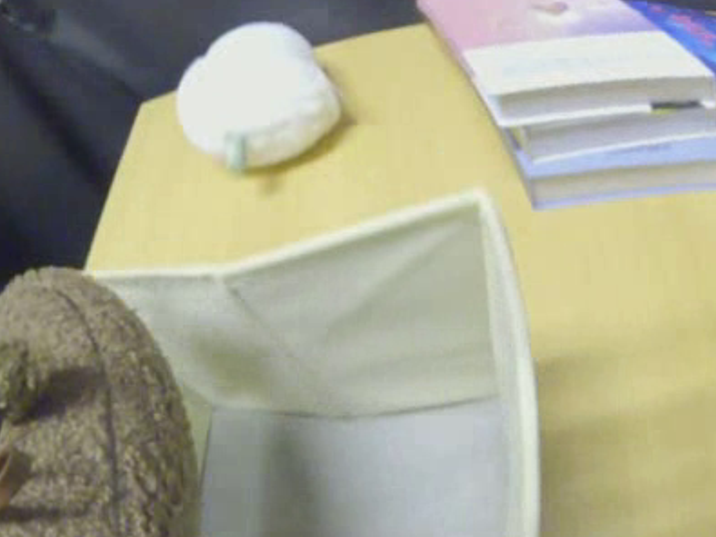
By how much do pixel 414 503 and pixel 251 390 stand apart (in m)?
0.11

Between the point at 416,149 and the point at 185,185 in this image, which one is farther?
the point at 185,185

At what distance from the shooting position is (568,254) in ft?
1.20

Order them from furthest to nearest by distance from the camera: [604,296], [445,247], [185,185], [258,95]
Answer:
1. [185,185]
2. [258,95]
3. [604,296]
4. [445,247]

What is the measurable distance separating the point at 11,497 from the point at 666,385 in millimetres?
313

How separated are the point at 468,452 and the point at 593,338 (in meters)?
0.11

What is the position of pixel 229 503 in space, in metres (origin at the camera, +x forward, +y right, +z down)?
(0.304, -0.069, 0.151)

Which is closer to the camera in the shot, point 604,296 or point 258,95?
point 604,296

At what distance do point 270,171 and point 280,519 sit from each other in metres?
0.33

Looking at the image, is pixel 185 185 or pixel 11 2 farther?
pixel 11 2

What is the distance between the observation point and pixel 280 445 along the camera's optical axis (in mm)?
317

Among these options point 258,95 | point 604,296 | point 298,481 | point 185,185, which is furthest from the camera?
point 185,185

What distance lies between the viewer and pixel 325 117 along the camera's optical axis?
1.539ft

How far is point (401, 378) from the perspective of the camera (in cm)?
27.5

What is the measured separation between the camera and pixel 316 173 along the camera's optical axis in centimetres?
48.9

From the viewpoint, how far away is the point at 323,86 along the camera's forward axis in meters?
0.46

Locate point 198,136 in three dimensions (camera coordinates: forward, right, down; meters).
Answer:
(0.457, -0.118, -0.124)

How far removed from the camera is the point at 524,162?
37.8 cm

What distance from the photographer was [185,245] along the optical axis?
48.5 cm

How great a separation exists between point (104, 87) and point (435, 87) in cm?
49.5

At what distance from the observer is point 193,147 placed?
0.58 meters

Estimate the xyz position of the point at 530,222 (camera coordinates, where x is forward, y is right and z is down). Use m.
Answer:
(0.392, 0.117, -0.041)

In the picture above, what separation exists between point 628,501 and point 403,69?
46.0cm
